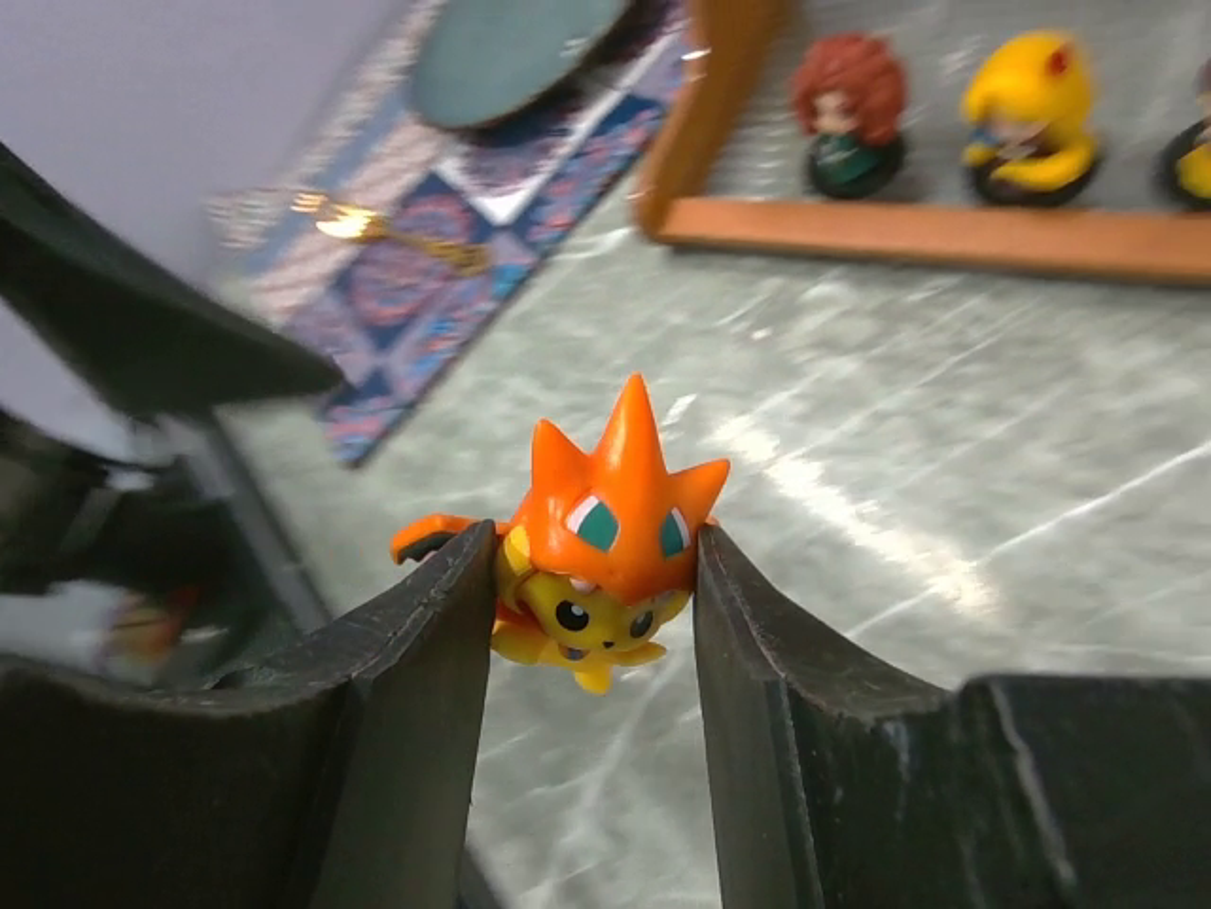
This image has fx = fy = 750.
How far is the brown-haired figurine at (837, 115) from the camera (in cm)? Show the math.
True size ~ 4.1 cm
Opposite edges: (797, 115), (901, 115)
Size in pixels = 901 - 797 = 104 px
Depth = focal length * true size / size in pixels = 750 * 4.1 / 104 = 29.6 cm
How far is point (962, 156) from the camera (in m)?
0.321
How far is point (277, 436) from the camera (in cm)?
51.6
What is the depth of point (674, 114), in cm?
37.3
